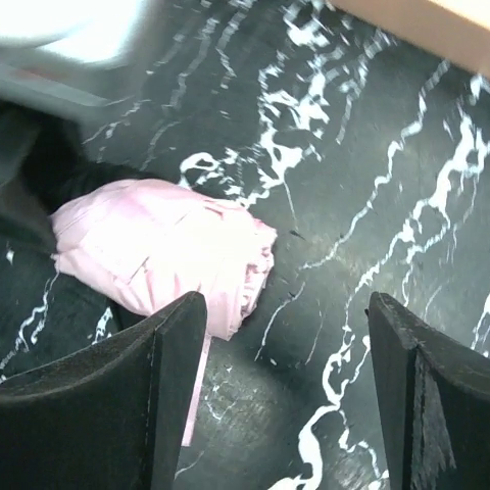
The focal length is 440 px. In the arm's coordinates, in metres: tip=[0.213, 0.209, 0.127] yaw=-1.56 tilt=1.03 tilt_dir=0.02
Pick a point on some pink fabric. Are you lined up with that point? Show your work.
Pink fabric: at (158, 242)
Going straight down, the gripper lands at: (293, 310)
Offset right in the picture ≈ -0.061 m
Offset up in the picture ≈ 0.030 m
Picture right, in the arm's axes = (cos(yaw), sin(yaw)) = (cos(-1.56), sin(-1.56)) = (0.011, -1.000)
Picture up, in the arm's axes = (-sin(yaw), cos(yaw)) = (1.000, 0.011)
Move = offset right * picture right + offset up * picture up = -0.061 * (0.011, -1.000) + 0.030 * (1.000, 0.011) = (0.029, 0.061) m
New position = tip + move = (0.213, 0.209) + (0.029, 0.061) = (0.242, 0.270) m
Length of the move = sqrt(0.029^2 + 0.061^2) = 0.068 m
Lined up (within 0.02 m)? 0.068 >= 0.02, so no
